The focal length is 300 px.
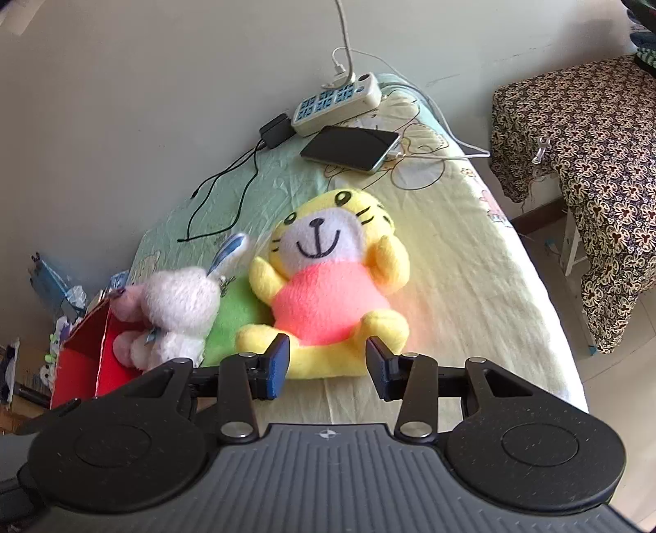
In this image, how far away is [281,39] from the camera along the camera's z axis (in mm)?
452

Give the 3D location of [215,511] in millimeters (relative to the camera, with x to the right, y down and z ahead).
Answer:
(-18, 38, 34)

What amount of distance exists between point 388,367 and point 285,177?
43.2 centimetres

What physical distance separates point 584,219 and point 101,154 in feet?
3.313

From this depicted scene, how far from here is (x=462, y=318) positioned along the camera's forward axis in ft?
0.746

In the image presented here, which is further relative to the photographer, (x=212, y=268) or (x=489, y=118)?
(x=489, y=118)

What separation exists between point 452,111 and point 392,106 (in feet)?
0.868

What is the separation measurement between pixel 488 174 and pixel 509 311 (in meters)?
0.712

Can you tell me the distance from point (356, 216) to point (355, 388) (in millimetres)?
145

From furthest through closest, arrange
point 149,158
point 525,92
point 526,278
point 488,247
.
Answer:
point 149,158, point 525,92, point 488,247, point 526,278

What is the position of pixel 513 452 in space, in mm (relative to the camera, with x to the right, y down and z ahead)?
(36, 37, 44)

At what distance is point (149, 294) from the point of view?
227mm

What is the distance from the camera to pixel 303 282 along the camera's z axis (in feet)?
0.789

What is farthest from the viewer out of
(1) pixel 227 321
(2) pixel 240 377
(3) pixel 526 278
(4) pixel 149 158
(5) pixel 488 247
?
(4) pixel 149 158

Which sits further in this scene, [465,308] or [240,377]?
[465,308]

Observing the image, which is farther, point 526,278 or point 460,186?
point 460,186

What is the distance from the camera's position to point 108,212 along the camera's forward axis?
684 mm

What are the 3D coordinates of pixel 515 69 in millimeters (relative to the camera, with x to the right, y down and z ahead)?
(431, -453, 497)

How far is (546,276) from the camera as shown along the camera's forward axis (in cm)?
83.7

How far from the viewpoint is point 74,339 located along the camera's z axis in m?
0.399

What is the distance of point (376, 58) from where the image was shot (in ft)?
1.614

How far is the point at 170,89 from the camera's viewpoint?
1.594 feet

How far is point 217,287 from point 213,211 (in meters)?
0.357
